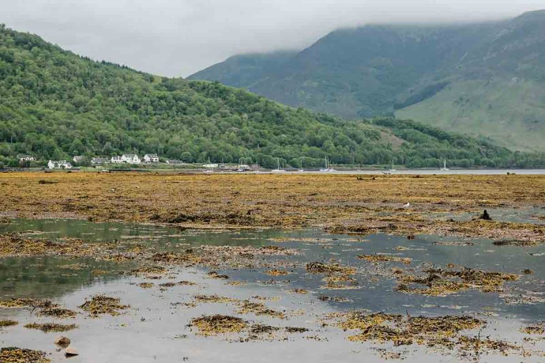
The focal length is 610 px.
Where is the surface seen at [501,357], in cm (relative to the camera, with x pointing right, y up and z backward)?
(461, -355, -1225)

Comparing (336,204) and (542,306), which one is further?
(336,204)

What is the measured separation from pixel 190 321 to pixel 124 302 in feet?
8.86

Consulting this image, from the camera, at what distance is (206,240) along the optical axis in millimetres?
28859

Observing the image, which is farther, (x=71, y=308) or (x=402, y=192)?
(x=402, y=192)

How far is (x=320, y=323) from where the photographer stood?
14.7 metres

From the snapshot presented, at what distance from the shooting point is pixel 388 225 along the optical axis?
114 ft

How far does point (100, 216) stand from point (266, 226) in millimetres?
12049

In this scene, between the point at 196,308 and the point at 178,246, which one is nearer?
the point at 196,308

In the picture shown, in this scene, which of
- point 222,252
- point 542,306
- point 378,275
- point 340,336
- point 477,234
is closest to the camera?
point 340,336

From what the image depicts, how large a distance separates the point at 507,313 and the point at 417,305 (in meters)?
2.24

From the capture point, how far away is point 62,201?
51.0 metres

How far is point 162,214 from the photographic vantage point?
40.1 m

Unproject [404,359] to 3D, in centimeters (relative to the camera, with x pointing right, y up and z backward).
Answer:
(263, -355, -1218)

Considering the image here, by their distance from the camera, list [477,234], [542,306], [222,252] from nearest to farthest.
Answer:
[542,306], [222,252], [477,234]

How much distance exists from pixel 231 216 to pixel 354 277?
19.3 metres

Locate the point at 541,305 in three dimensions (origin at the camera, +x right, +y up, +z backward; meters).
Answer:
(7.21, -3.32, -16.34)

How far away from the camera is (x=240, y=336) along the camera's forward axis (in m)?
13.6

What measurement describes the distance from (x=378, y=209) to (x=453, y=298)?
29.3m

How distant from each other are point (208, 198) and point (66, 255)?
3175 cm

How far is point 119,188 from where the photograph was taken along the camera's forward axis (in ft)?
239

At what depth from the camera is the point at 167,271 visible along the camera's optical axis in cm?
2125

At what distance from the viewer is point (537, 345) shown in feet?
42.6
